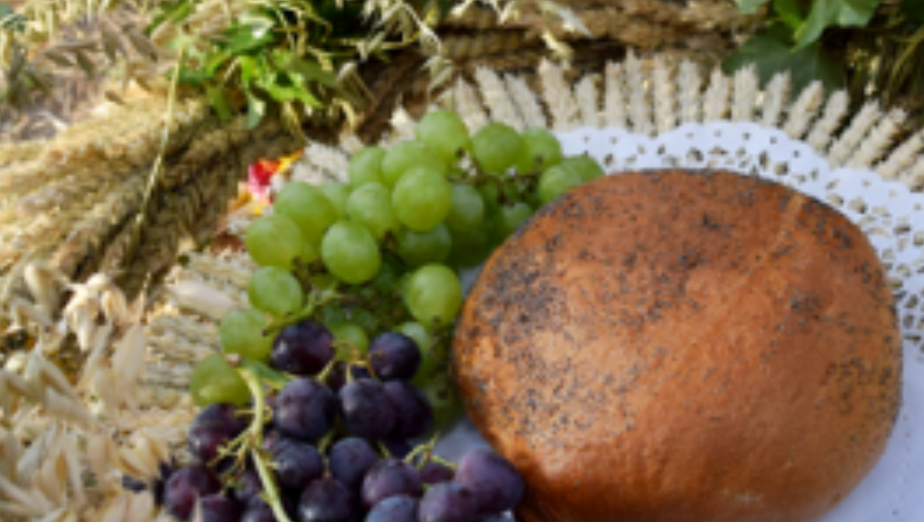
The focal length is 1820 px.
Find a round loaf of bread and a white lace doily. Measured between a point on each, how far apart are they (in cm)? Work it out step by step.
Round loaf of bread: at (684, 359), depth ≈ 63.5 cm
White lace doily: at (897, 516), depth ≈ 66.4 cm
Difference in the image plane ≈ 10.2 cm
Depth difference = 66.4 - 63.5 = 2.9 cm
Total distance = sqrt(difference in the image plane^2 + depth difference^2) = sqrt(10.2^2 + 2.9^2) = 10.6 cm
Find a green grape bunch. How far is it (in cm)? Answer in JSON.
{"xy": [390, 243], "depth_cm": 72.8}
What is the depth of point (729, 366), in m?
0.630
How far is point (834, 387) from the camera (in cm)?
63.4
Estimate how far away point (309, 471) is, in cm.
62.9
